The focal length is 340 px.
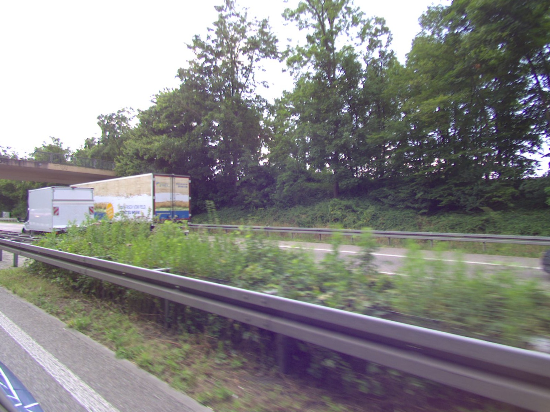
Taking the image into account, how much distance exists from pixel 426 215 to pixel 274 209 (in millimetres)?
11767

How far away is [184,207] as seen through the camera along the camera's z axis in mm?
19475

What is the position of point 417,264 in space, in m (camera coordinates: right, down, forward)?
(4.65, 1.84, 11.17)

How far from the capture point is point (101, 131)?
54437mm

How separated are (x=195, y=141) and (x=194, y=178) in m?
10.9

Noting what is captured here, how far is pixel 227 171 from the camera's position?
1134 inches

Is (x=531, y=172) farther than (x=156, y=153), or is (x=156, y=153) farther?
(x=156, y=153)

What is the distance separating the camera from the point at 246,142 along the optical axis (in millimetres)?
30922

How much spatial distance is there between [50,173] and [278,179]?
2307 cm

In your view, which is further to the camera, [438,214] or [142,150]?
[142,150]

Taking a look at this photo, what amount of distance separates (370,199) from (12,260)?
19.1m

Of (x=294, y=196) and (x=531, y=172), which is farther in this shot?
(x=294, y=196)

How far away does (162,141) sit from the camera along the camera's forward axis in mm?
28249

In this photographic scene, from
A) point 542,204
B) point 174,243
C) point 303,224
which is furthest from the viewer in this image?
point 303,224

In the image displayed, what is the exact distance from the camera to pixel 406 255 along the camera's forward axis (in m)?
13.1

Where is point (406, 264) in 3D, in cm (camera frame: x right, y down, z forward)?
(431, 185, 1121)

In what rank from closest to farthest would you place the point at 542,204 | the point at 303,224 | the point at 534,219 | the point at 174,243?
the point at 174,243
the point at 534,219
the point at 542,204
the point at 303,224

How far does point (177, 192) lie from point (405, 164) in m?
14.7

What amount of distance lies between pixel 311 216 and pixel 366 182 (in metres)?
4.42

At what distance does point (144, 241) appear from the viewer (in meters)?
6.37

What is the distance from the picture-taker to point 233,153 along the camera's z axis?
2873cm

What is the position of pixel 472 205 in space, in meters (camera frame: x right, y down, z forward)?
(10.20, -0.02, 17.68)

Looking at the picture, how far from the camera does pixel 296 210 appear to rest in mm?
25308
